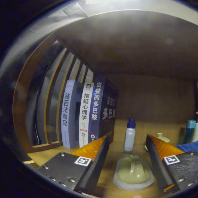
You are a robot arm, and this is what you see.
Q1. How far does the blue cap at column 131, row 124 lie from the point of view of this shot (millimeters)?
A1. 263mm

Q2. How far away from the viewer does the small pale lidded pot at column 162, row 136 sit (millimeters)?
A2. 222mm

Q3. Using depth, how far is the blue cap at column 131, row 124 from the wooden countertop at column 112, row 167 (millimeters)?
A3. 169mm

